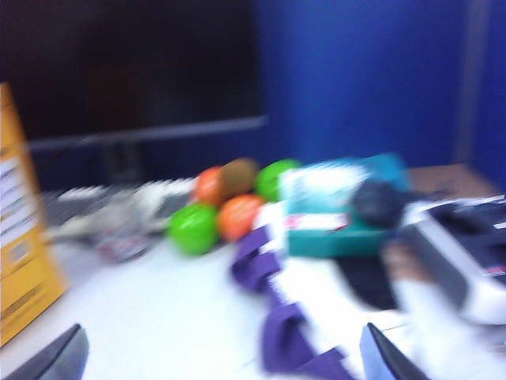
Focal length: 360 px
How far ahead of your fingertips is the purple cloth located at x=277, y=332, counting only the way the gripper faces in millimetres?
~146mm
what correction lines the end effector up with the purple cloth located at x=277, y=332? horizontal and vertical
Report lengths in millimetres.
Right: 24mm, then down: 196mm
